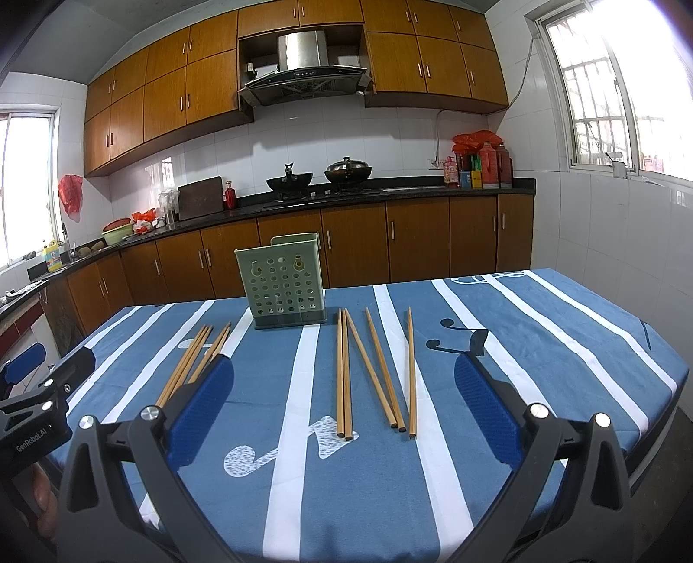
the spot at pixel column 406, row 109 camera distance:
177.8cm
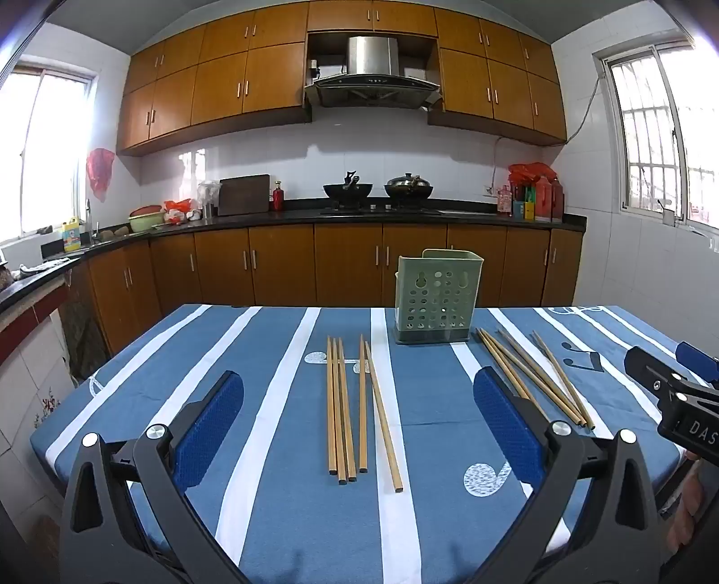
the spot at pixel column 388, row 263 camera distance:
155.2cm
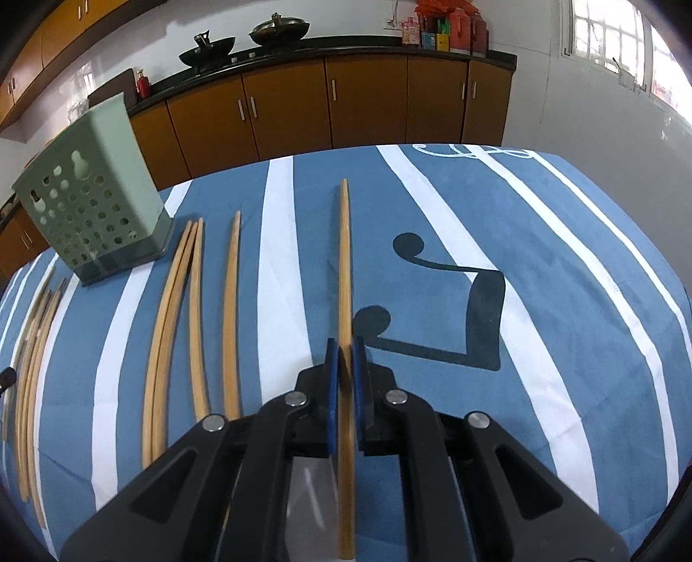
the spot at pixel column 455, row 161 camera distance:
27.4cm
